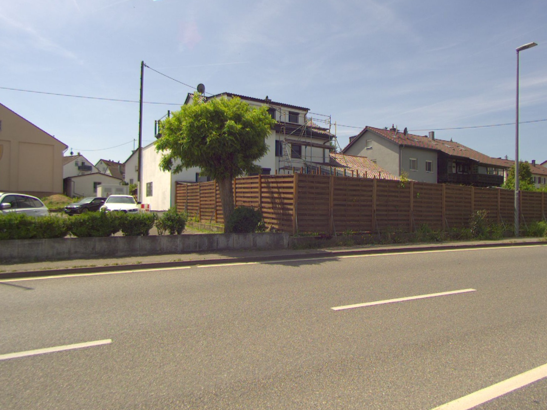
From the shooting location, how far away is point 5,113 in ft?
147

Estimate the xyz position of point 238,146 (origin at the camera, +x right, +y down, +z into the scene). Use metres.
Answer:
(-1.01, -1.62, 10.75)

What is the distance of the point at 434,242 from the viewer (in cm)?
1221

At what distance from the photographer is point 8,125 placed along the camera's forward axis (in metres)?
44.9

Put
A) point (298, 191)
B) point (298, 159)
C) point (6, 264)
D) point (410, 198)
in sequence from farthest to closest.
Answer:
point (298, 159)
point (410, 198)
point (298, 191)
point (6, 264)

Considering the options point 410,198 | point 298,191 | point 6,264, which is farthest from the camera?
point 410,198

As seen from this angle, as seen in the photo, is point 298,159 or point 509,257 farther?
point 298,159

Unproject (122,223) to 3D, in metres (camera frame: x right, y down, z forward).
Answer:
(-3.80, 0.45, 9.27)

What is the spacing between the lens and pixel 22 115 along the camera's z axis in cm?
4579

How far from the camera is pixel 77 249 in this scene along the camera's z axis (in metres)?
8.51

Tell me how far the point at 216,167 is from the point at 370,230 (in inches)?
220

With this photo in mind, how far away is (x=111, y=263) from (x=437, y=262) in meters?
7.47

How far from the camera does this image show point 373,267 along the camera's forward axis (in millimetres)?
8145

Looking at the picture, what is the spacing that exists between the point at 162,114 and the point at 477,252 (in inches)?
387

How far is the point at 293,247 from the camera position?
10.3 metres

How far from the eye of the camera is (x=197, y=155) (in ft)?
35.1

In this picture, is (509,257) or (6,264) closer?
(6,264)

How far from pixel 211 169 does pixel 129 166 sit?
2841 inches

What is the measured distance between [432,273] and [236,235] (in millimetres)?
5120

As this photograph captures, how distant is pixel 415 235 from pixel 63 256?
436 inches

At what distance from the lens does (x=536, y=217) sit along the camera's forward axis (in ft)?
60.2

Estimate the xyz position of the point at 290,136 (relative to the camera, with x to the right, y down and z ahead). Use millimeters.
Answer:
(1373, -5458, 30635)
